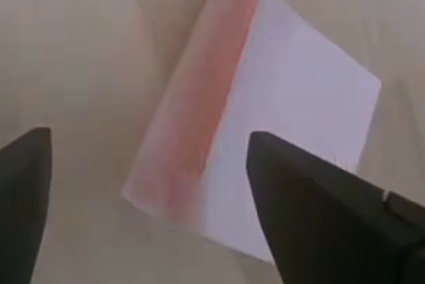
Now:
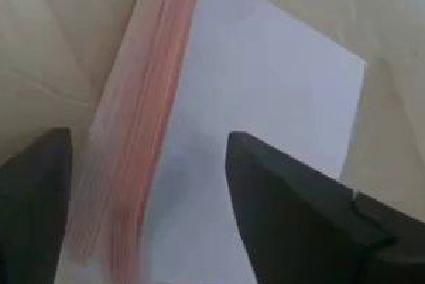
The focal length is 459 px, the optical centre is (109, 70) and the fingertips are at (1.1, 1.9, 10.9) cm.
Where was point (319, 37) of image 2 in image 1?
[347, 56]
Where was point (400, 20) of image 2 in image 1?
[414, 52]
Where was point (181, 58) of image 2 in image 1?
[238, 58]
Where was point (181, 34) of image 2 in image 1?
[238, 36]
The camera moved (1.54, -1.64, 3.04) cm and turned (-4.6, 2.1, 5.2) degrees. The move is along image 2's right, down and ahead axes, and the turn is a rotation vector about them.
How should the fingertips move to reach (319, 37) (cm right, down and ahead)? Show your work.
Same point in image 1: (347, 56)
Lens distortion: small
Corrected for the turn = (347, 56) rotated by (4.6, -2.1, -5.2) degrees = (324, -1)
Disparity in y = -1 - 37 = -38 px
Pixels from centre = -1 - 70 = -71 px
Depth = (focal length · move down - pixels from centre · move ahead) / disparity = (459 · (-1.64) - (-71) · 3.04) / (-38) = (-752.76 - (-215.84)) / (-38) = -536.92 / (-38) = 14.1 cm
Right of the camera = (x - centre x) · depth / focal length = (319 - 109) · 14.1 / 459 = 6.5 cm
Down from the camera = (y - centre y) · depth / focal length = (37 - 70) · 14.1 / 459 = -1.0 cm
Offset = (right, down, depth) - fingertips = (6.5, -1.0, 14.1) - (1.1, 1.9, 10.9) = (5.4, -2.9, 3.2) cm
Is that point where the fingertips would close? no
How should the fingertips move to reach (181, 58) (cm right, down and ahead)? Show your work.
Same point in image 1: (238, 58)
Lens distortion: small
Corrected for the turn = (238, 58) rotated by (4.6, -2.1, -5.2) degrees = (218, 10)
Disparity in y = 10 - 58 = -48 px
Pixels from centre = 10 - 70 = -60 px
Depth = (focal length · move down - pixels from centre · move ahead) / disparity = (459 · (-1.64) - (-60) · 3.04) / (-48) = (-752.76 - (-182.4)) / (-48) = -570.36 / (-48) = 11.9 cm
Right of the camera = (x - centre x) · depth / focal length = (181 - 109) · 11.9 / 459 = 1.9 cm
Down from the camera = (y - centre y) · depth / focal length = (58 - 70) · 11.9 / 459 = -0.3 cm
Offset = (right, down, depth) - fingertips = (1.9, -0.3, 11.9) - (1.1, 1.9, 10.9) = (0.8, -2.2, 1.0) cm
Is that point where the fingertips would close? no
